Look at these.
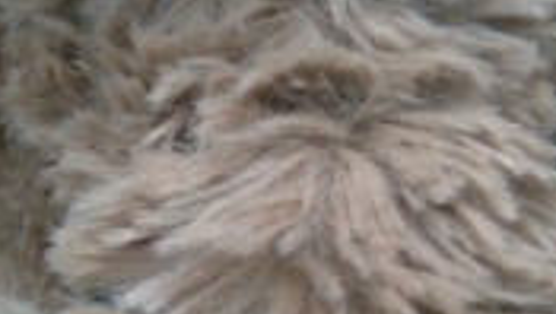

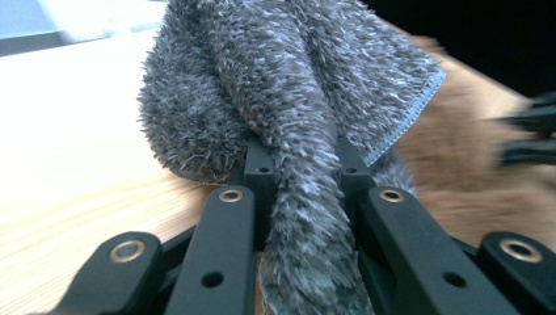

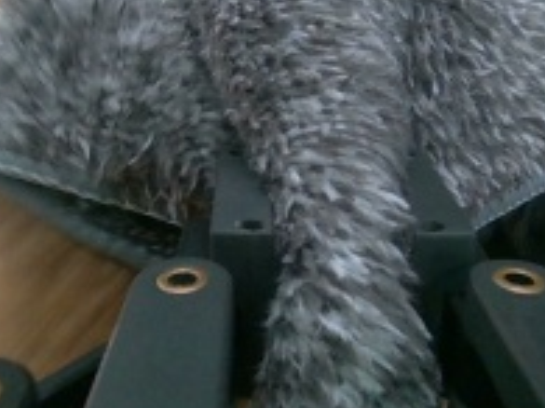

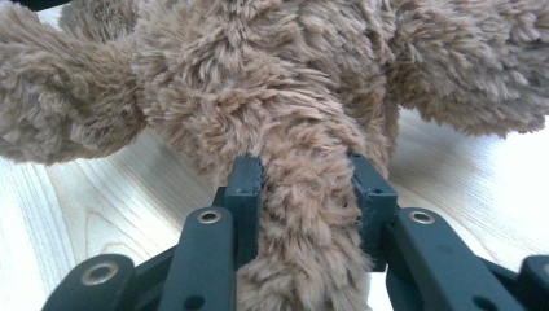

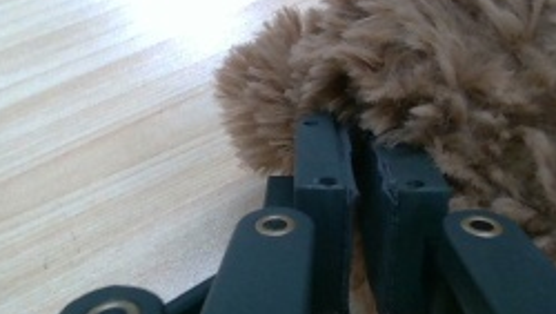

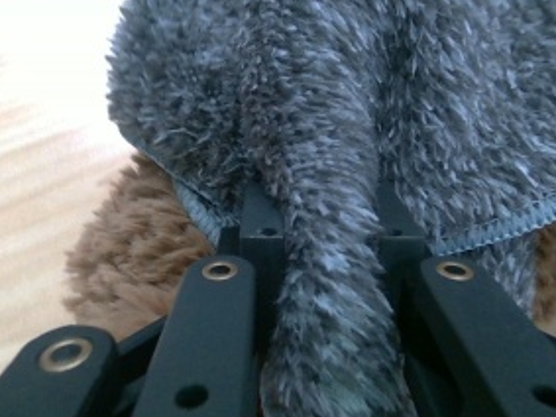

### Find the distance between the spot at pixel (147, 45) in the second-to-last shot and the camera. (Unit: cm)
22 cm

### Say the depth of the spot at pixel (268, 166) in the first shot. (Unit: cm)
7 cm

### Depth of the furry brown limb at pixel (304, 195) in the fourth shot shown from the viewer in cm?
8 cm

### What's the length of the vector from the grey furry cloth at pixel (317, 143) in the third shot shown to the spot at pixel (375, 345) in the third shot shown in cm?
3 cm

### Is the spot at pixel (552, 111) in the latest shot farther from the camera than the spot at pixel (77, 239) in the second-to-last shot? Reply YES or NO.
NO

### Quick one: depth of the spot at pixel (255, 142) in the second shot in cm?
10 cm

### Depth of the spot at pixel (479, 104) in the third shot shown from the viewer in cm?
12 cm

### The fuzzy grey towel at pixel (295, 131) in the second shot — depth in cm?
9 cm

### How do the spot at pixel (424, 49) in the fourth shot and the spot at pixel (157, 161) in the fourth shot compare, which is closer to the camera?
The spot at pixel (424, 49) in the fourth shot

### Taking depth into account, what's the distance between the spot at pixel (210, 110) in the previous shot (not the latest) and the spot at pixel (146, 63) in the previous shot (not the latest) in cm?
4 cm

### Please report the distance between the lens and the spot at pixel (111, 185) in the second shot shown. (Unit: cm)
25 cm

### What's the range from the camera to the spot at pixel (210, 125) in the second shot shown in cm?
13 cm

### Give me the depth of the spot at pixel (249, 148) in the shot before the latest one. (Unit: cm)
14 cm

